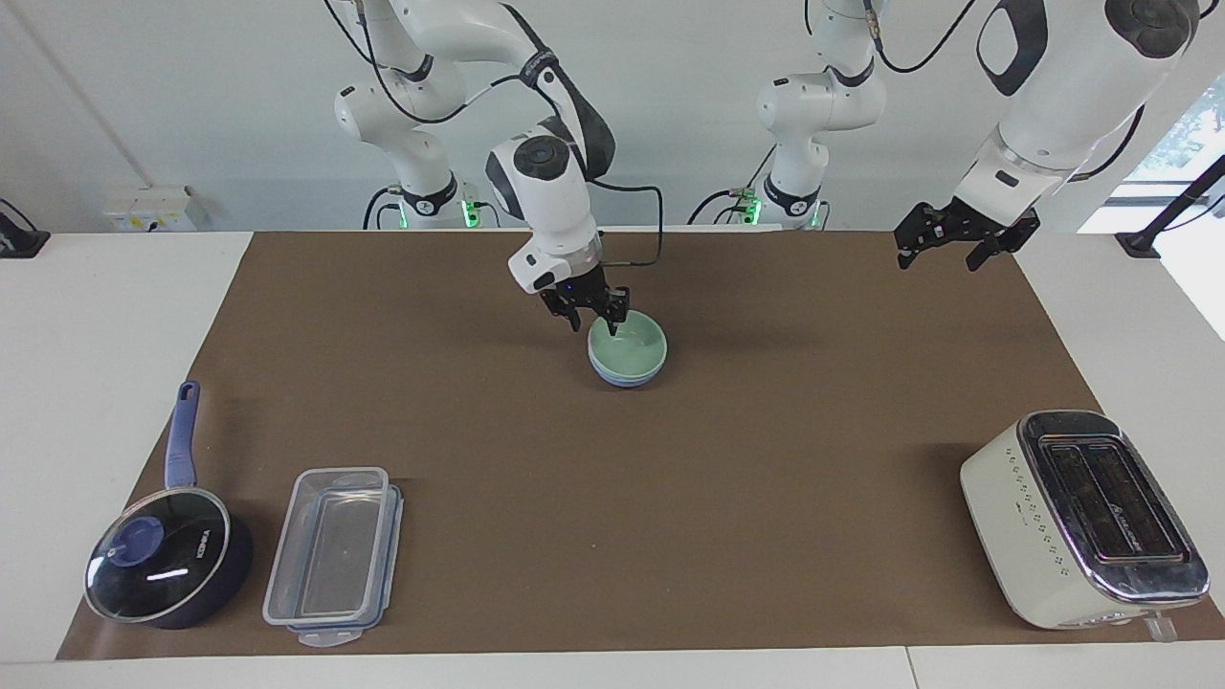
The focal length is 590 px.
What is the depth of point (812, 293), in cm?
115.4
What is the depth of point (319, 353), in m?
1.053
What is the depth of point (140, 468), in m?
0.916
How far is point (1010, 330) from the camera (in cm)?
111.6
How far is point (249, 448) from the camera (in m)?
0.944
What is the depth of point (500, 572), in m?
0.840
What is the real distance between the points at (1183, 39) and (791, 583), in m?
0.723
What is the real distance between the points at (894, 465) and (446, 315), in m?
0.824
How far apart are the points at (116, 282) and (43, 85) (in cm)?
91.3
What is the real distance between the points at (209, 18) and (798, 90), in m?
1.426
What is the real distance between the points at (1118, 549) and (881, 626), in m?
0.297
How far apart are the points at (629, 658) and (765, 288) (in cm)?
71.4
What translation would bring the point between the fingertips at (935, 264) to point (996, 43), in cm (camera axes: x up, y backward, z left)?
18.9, 19.9, 4.9
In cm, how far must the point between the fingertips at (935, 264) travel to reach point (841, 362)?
32.1
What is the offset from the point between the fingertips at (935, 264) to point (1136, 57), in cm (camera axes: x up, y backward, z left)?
12.4, 30.2, 0.5
